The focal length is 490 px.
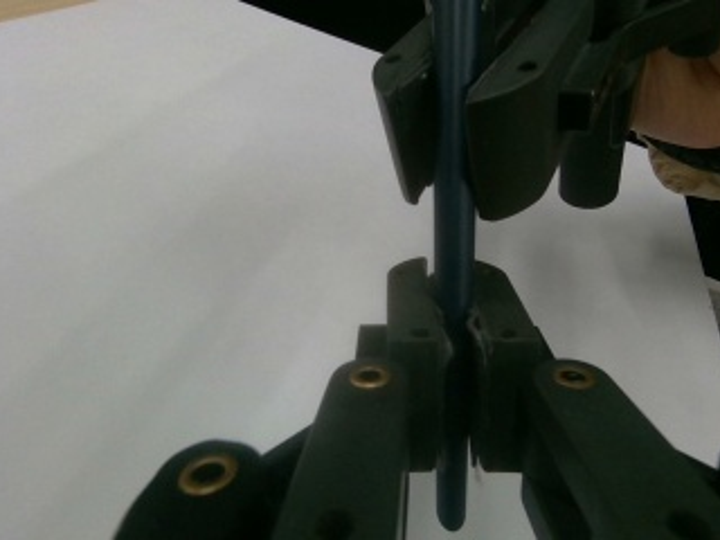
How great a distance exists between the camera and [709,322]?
26.2 cm

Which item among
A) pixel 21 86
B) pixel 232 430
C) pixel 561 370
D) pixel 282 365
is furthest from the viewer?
pixel 21 86

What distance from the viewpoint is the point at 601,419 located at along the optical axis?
0.192 ft

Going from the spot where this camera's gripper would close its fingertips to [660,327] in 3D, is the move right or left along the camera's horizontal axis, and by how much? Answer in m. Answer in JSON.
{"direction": "right", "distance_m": 0.144}

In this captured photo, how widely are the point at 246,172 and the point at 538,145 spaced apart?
22.3cm

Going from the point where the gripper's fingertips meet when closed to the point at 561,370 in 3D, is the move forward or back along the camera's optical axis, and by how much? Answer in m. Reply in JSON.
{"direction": "back", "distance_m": 0.042}

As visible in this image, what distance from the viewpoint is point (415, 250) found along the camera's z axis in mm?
263

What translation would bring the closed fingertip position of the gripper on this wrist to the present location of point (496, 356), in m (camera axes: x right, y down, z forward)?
(0.002, 0.007, -0.038)

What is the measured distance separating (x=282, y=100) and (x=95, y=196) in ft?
0.52

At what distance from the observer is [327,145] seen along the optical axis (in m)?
0.32

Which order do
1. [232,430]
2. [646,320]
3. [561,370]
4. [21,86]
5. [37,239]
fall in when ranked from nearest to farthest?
[561,370] → [232,430] → [37,239] → [646,320] → [21,86]

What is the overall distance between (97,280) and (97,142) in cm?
10.5

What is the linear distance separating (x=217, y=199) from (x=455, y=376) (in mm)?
207

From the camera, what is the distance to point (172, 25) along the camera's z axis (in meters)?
0.41

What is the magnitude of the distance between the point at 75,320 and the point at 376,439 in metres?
0.17

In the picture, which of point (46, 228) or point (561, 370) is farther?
point (46, 228)

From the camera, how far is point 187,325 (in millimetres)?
201

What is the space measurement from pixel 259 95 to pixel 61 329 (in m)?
0.22

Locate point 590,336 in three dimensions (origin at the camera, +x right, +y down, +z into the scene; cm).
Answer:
(11.7, 3.4, 23.9)

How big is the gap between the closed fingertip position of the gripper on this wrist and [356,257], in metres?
0.14

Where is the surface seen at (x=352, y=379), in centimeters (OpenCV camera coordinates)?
(-0.1, 1.5, 6.8)

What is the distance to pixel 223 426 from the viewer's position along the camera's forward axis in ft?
0.57

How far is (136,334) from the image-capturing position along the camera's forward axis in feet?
0.63

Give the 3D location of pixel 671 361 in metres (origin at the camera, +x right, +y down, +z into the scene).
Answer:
(0.159, 0.046, 0.236)

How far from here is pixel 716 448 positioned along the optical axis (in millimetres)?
203

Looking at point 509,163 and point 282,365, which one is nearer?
point 509,163

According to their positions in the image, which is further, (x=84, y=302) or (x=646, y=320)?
(x=646, y=320)
